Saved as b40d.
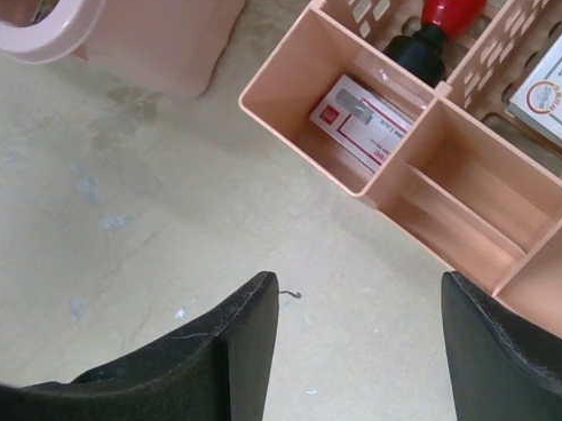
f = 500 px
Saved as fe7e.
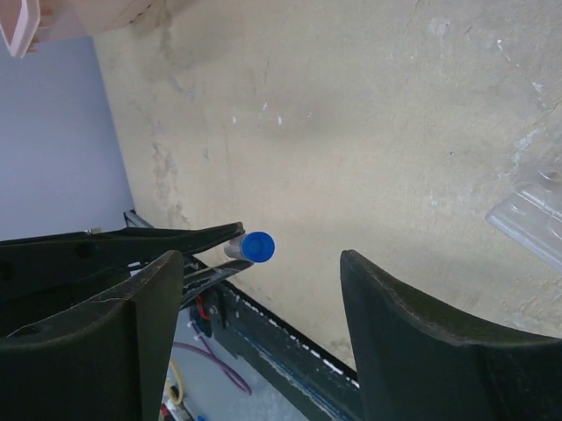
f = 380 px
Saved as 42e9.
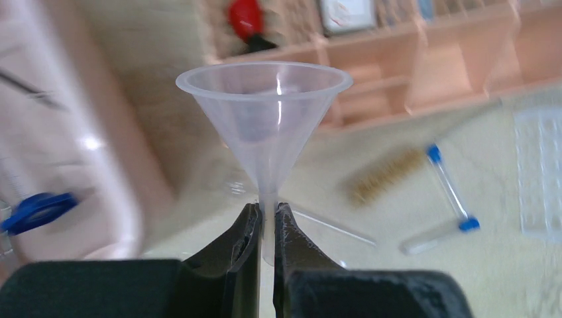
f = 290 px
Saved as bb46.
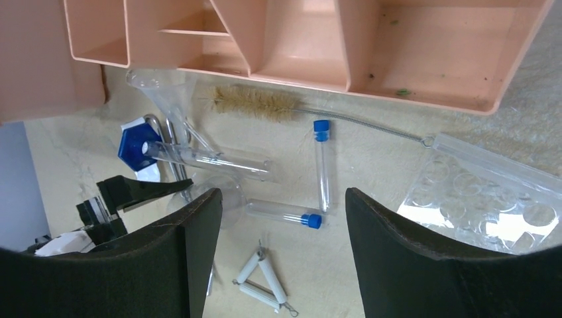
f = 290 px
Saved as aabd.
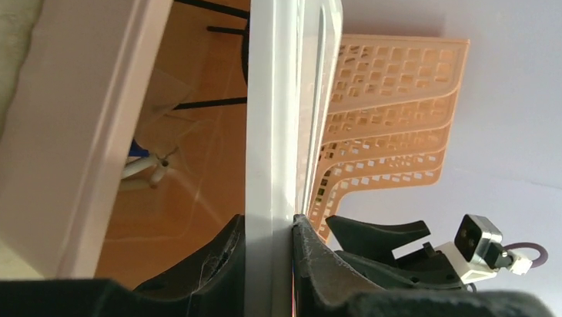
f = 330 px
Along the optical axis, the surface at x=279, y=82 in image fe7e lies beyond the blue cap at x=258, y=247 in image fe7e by 6.1 inches.
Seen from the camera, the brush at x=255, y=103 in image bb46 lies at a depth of 10.8 inches.
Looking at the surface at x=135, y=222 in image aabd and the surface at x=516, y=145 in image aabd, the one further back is the surface at x=516, y=145 in image aabd.
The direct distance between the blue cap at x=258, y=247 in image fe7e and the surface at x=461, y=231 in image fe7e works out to 5.5 inches.
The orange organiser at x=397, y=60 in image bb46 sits 8.0 inches from the camera.
